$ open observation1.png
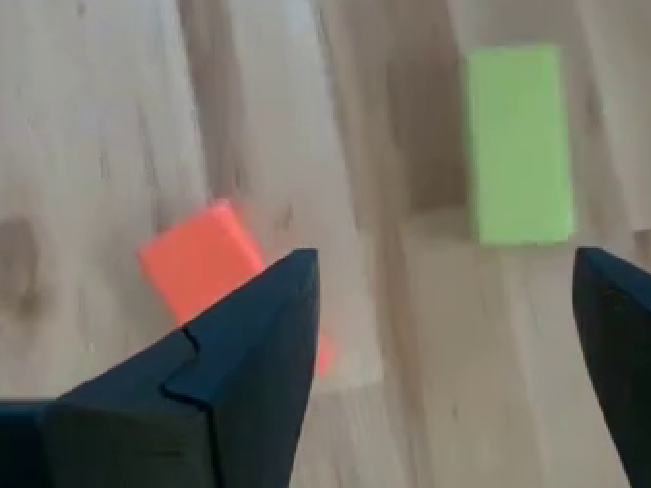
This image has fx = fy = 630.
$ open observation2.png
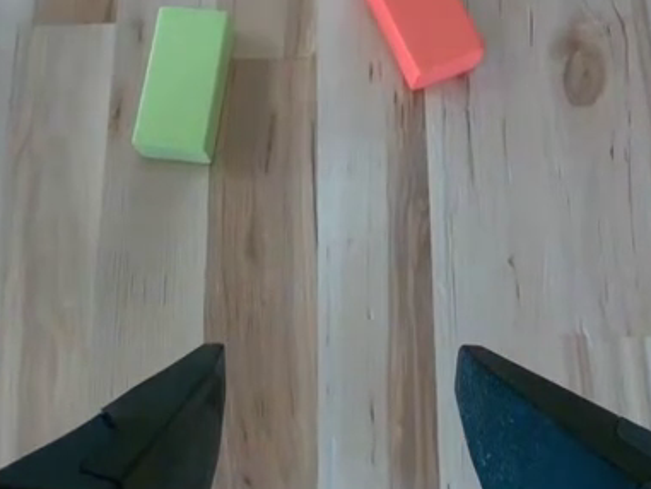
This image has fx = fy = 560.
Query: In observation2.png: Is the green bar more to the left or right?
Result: Left
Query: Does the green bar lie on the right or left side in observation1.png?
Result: Right
